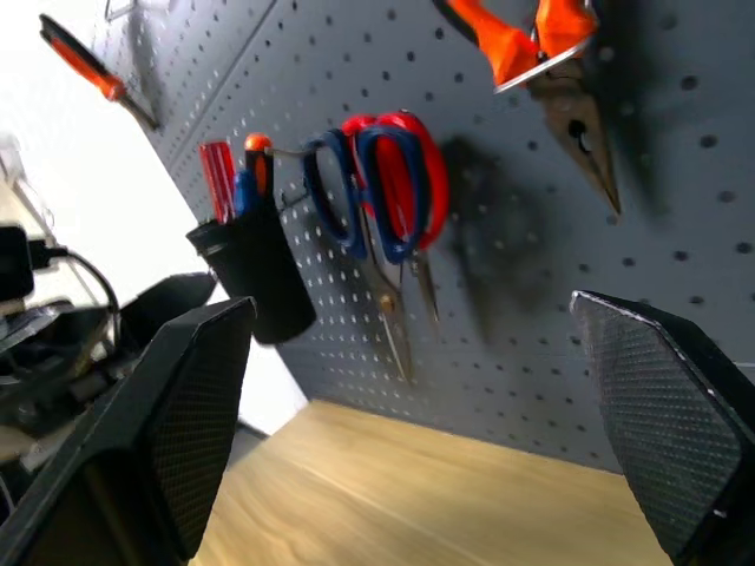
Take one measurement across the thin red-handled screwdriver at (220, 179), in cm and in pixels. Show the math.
True size ≈ 6.1 cm
Endpoints: (213, 142), (229, 219)
Apparent size = √((229 − 213)² + (219 − 142)²) = 79 px
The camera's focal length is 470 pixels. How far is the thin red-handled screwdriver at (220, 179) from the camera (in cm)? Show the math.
Distance from the camera = focal length × true size / apparent size = 470 × 6.1 / 79 = 36.3 cm
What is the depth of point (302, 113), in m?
0.347
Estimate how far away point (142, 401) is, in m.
0.063
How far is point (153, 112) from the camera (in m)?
0.564
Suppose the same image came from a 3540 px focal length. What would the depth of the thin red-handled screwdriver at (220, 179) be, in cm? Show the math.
Distance from the camera = focal length × true size / apparent size = 3540 × 6.1 / 79 = 273.3 cm
